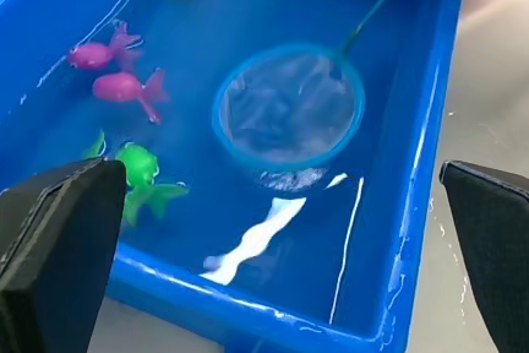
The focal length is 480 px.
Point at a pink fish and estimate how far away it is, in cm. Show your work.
Pixel: (120, 87)
Edge pixels: (111, 74), (166, 100)
Span in pixels = √((166 - 111)² + (100 - 74)²) = 61 px
True span ≈ 2.9 cm
Distance = focal length × true span / span in pixels = 480 × 2.9 / 61 = 22.8 cm
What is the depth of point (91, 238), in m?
0.076
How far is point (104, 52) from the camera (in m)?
0.243
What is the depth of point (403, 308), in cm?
14.3
